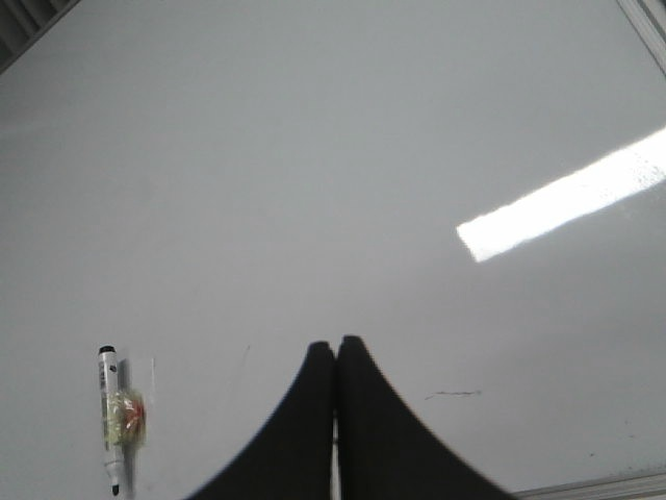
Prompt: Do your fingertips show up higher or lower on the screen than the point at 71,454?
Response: higher

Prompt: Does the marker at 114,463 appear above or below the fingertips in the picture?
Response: below

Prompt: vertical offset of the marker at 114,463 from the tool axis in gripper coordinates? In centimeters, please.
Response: 26.7 cm down

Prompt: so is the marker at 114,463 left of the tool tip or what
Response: yes

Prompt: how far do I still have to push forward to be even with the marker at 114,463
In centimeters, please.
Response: 25.3 cm

